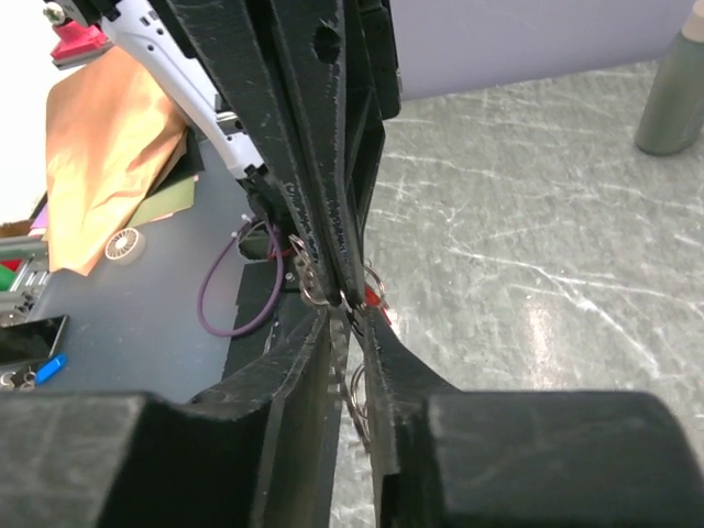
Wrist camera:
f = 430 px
Would you say the point at <484, 325> or the point at <81, 56> is farther from the camera? The point at <81, 56> is farther.
In this picture, how far from the camera is the point at <498, 343>? No need to be exact. Its depth is about 18 in.
What's the z-distance of the point at <569, 277> from the camera? No need to be exact. Its depth is about 19 in.
the camera and the point at <450, 277> more than 40 in apart? nope
Estimate how far from the lens the point at <521, 263> is. No need to be exact. Around 20 in.
How far is the point at <450, 277> to the point at <614, 87>? No need to be exact. My estimate is 15 in.
Can you measure the point at <521, 263> to the point at <569, 277>? No need to be exact. About 2 in, straight-line.
I want to know how far the point at <614, 87> is from the camera. No need to be exact. Maybe 24 in.
